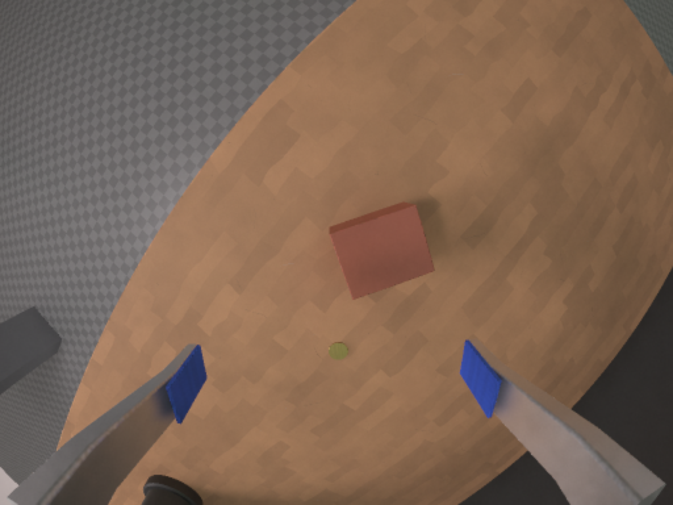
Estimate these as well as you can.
### Say the move that gets the fingers lined up with the block.
A) right by 36 mm, up by 23 mm B) left by 36 mm, up by 23 mm C) left by 36 mm, down by 23 mm D) right by 36 mm, down by 23 mm
A

### how far is the point at (363, 51) off the gripper line vertically in the hand cam
A) up by 186 mm B) down by 186 mm
A

### what sideways move puts the gripper in line with the coin?
right by 6 mm

### How big is the gap between the gripper tips and the point at (254, 291)?
A) 173 mm B) 323 mm
A

### how far till the fingertips are even with the block
A) 115 mm B) 404 mm C) 175 mm D) 266 mm
A

### Looking at the image, is the point at (313, 353) situated on the gripper's left or right?
A) left B) right
A

### left or right for the point at (363, 51)
A) left B) right
B

### Forward gap along the gripper's axis between gripper tips and the point at (363, 51)?
A) 161 mm B) 287 mm
A

